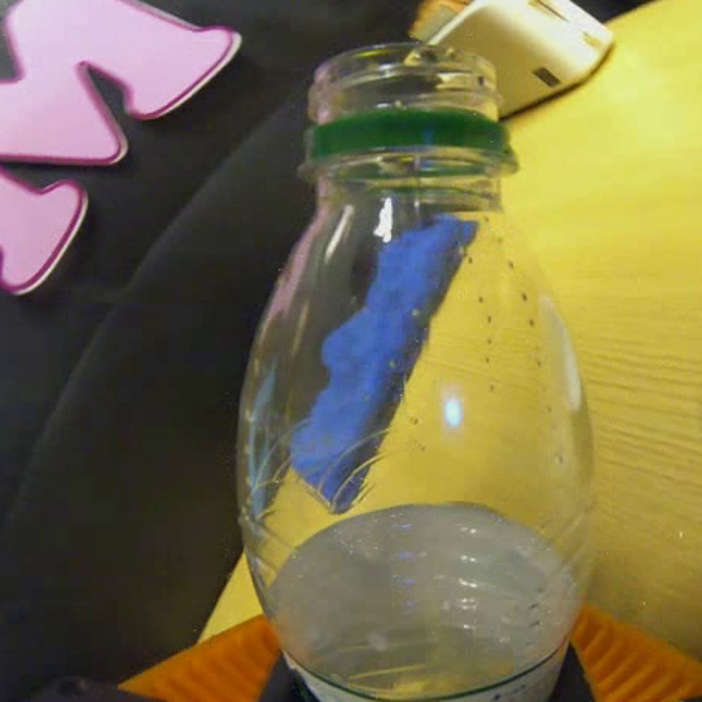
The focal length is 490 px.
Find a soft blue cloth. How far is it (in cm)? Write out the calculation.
Position in the image: (370, 351)
Opposite edges: (329, 335), (410, 370)
Size in the image = sqrt((410 - 329)^2 + (370 - 335)^2) = 88 px
Physical size: about 1.2 cm
Depth = focal length * physical size / size in the image = 490 * 1.2 / 88 = 6.7 cm
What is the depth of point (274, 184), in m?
0.443
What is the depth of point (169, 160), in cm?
38.0
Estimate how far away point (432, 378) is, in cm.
6.6
